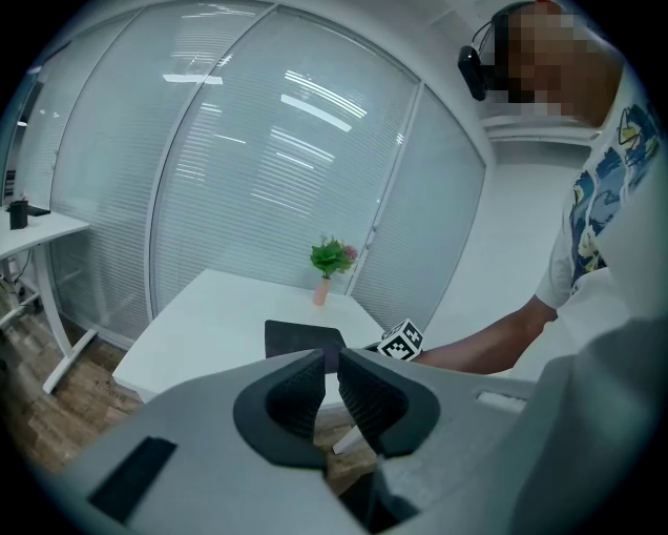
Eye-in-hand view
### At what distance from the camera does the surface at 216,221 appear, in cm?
Close to 61.1 centimetres.

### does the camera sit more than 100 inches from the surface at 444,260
no

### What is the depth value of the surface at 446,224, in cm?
Approximately 111.5 centimetres.

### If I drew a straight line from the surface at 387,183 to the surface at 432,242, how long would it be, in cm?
My estimate is 60.5 centimetres.

